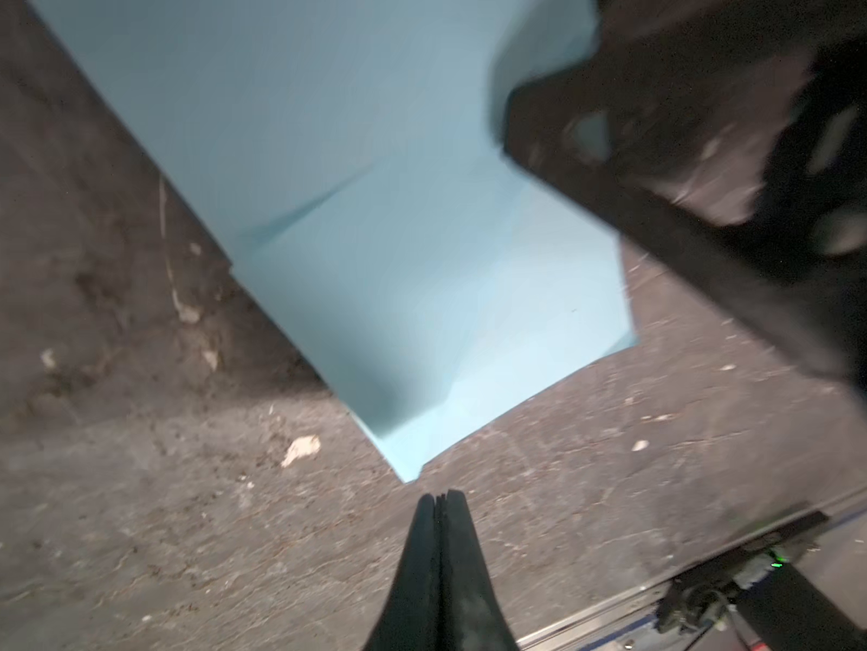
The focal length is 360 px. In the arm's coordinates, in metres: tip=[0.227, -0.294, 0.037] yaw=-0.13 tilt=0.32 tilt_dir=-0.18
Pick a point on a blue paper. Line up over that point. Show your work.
Blue paper: pixel (314, 116)
Spot straight below the gripper: (407, 424)
Error right in the image ~ -0.017 m
Error up in the image ~ 0.086 m
Image right, in the arm's axes = (cos(yaw), sin(yaw)) = (cos(-0.13), sin(-0.13)) = (0.992, -0.130)
Image up, in the arm's axes = (-sin(yaw), cos(yaw)) = (0.130, 0.992)
Move = error right * image right + error up * image up = -0.017 * (0.992, -0.130) + 0.086 * (0.130, 0.992) = (-0.006, 0.088) m
New position = tip + move = (0.227, -0.294) + (-0.006, 0.088) = (0.221, -0.206) m
Length of the move = sqrt((-0.006)**2 + 0.088**2) = 0.088 m
Lined up to begin with (within 0.02 m)? 0.088 >= 0.02, so no
